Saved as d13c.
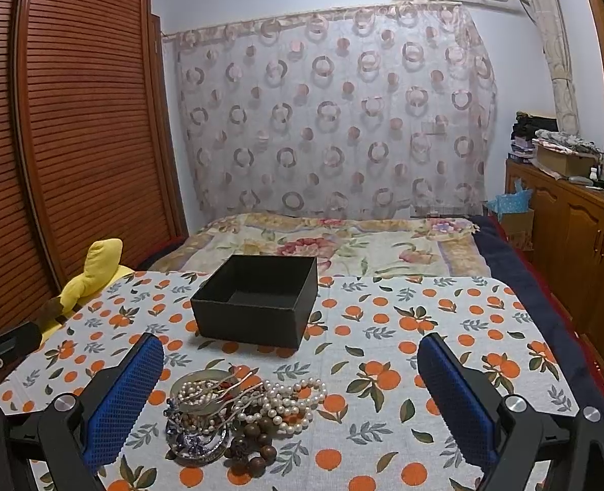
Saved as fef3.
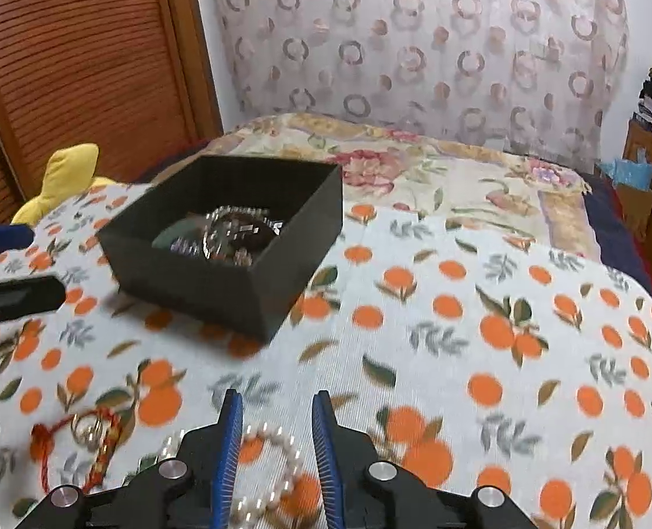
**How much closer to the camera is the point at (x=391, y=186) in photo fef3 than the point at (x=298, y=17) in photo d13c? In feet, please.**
2.6

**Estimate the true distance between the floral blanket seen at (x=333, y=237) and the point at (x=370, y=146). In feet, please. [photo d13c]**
3.2

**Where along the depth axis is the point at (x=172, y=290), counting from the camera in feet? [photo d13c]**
1.6

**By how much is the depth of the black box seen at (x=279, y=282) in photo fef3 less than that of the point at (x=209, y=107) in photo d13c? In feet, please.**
6.3

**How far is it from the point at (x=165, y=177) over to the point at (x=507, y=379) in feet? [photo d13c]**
4.9

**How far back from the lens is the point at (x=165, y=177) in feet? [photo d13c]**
4.6

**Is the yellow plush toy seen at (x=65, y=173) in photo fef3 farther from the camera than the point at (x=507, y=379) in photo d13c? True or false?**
True.

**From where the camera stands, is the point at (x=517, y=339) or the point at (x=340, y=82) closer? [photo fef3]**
point at (x=517, y=339)

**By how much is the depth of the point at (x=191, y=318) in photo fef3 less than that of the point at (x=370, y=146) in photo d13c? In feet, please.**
6.0

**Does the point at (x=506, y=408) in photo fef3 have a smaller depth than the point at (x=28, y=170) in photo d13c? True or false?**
True.

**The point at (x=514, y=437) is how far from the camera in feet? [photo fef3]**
0.5

